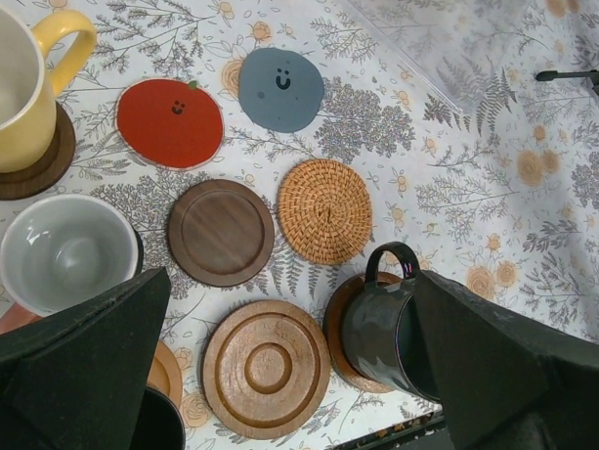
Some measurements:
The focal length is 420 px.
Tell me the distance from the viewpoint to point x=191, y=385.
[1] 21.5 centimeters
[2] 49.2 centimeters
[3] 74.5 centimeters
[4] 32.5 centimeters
4
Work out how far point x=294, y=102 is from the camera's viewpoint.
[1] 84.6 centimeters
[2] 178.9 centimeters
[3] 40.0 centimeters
3
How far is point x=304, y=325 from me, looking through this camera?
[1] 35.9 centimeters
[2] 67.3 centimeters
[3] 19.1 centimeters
1
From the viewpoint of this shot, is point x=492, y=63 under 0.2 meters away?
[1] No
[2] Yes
1
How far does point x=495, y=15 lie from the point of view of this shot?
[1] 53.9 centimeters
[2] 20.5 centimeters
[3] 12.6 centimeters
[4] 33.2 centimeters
1
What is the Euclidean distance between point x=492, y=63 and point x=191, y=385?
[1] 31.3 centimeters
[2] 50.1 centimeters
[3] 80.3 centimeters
2
